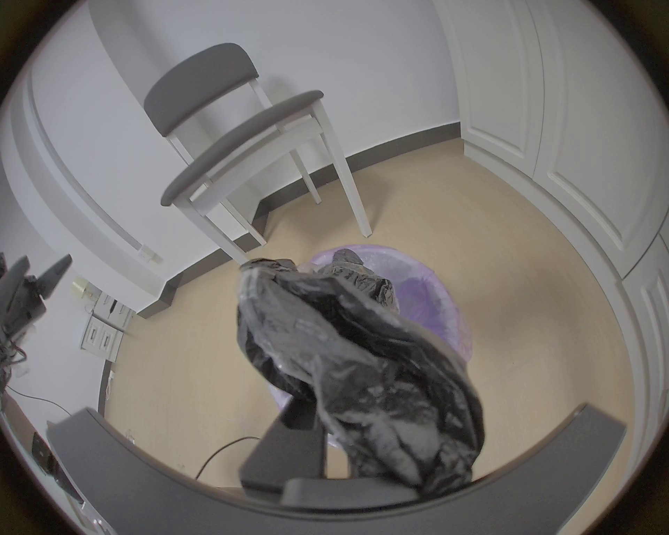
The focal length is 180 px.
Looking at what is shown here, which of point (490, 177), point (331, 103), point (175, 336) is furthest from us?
point (175, 336)

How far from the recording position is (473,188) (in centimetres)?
52.5

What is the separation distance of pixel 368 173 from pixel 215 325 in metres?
0.977

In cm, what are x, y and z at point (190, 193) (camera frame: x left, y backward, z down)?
(27.1, -26.8, -14.0)

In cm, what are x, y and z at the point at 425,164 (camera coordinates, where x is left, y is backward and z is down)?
(-42.0, -71.1, -47.9)

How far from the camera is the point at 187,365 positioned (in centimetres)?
56.4

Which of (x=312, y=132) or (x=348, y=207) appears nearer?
(x=312, y=132)

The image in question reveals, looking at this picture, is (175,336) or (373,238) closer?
(373,238)

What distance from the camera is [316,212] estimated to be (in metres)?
0.794

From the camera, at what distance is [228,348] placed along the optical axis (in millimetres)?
539

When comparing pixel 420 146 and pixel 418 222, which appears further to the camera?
pixel 420 146

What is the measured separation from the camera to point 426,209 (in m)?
0.557

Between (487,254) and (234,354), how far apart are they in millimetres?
813

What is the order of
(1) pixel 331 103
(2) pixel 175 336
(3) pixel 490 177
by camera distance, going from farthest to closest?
(2) pixel 175 336, (1) pixel 331 103, (3) pixel 490 177

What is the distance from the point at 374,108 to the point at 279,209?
70.8 cm

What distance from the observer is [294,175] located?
86.5 centimetres

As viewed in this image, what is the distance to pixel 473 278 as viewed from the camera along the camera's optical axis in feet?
1.235

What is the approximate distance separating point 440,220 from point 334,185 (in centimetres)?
57.1

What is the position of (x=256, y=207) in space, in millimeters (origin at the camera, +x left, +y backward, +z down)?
(410, -878, -319)

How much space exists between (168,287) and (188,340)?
548 millimetres

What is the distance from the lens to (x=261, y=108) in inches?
23.54

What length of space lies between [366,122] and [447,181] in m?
0.465

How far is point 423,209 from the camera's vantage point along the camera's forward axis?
1.839ft
